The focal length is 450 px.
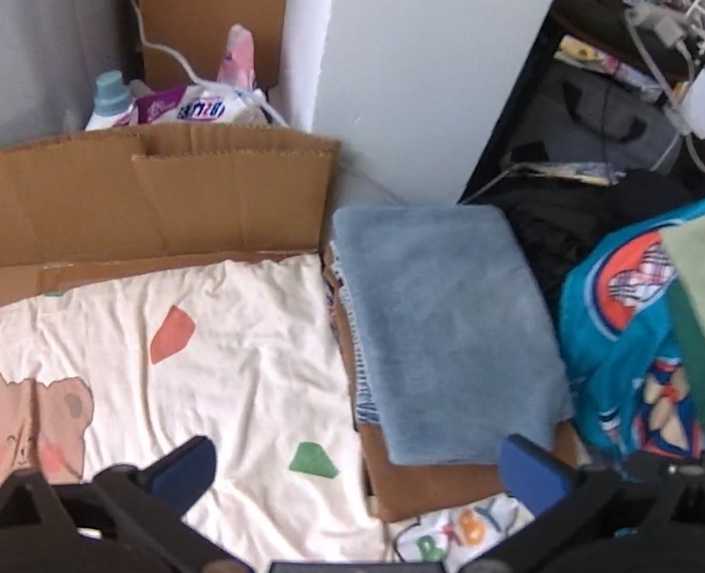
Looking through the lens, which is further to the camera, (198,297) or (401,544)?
(198,297)

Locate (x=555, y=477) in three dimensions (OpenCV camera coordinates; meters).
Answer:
(0.050, 0.046, 0.095)

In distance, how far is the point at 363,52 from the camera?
46.9cm

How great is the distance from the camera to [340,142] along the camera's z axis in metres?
0.561

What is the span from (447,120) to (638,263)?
1.001 ft

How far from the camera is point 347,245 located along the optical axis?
1.546 ft

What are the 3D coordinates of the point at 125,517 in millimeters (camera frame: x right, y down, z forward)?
(-43, 42, 68)

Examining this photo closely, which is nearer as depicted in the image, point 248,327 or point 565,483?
point 565,483

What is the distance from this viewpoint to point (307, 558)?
405 mm

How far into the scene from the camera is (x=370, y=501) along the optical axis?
1.467 feet

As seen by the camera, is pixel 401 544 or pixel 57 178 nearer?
pixel 401 544

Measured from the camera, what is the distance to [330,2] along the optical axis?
1.364ft

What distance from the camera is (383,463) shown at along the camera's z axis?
45.1 centimetres

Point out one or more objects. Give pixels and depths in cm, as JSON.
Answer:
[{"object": "white plaster wall pillar", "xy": [410, 61], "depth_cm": 48.5}, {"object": "folded blue towel", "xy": [452, 332], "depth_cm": 44.0}, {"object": "cardboard", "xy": [119, 193], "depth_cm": 53.2}]

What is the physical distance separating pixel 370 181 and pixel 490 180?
0.753 ft

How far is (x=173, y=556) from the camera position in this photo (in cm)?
5.8

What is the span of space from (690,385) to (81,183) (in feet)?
2.589

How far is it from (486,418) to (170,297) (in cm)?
40.8
